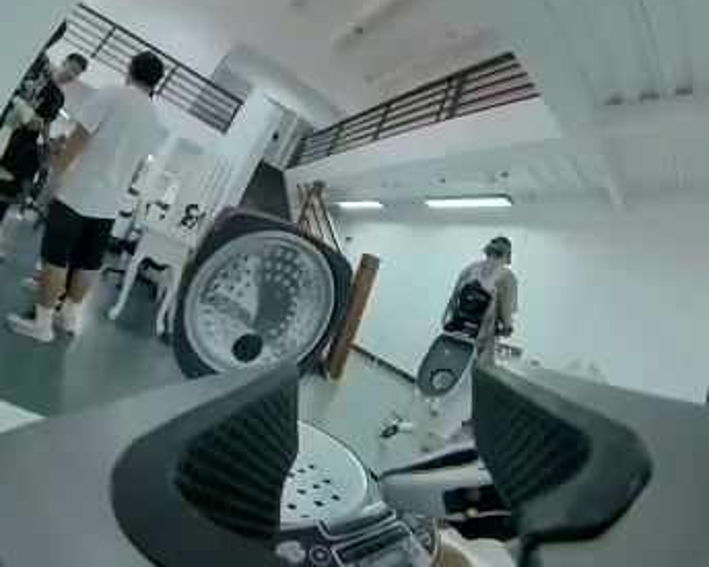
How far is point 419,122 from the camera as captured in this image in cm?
338.9

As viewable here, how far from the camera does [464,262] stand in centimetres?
373.3

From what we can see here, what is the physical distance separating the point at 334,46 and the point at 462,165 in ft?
18.634

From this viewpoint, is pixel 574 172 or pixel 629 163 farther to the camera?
pixel 574 172

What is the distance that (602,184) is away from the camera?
2.428 meters

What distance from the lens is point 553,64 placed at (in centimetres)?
127.1

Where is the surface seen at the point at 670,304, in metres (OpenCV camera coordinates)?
(2.600, 0.321, 1.881)

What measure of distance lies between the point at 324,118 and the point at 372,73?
5.636 ft

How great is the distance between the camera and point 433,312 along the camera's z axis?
12.803 feet

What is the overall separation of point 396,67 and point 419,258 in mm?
5077

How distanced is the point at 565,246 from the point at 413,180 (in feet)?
6.916

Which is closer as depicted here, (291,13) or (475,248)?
(475,248)

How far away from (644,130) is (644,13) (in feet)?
2.614

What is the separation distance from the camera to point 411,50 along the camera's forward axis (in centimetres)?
543.6

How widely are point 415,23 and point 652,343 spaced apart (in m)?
6.406

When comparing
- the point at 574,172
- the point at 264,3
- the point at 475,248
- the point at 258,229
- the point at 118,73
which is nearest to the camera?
the point at 258,229

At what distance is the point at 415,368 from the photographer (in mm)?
3888

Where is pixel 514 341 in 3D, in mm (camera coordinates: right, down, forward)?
(1612, 644, 2984)

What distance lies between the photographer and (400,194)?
4747 millimetres

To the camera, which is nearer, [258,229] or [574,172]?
[258,229]

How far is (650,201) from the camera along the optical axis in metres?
2.101

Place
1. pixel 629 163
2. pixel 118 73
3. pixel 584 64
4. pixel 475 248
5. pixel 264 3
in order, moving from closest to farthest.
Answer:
pixel 584 64 → pixel 629 163 → pixel 475 248 → pixel 118 73 → pixel 264 3

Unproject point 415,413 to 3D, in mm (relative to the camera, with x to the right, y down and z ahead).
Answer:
(528, 1194, 2776)
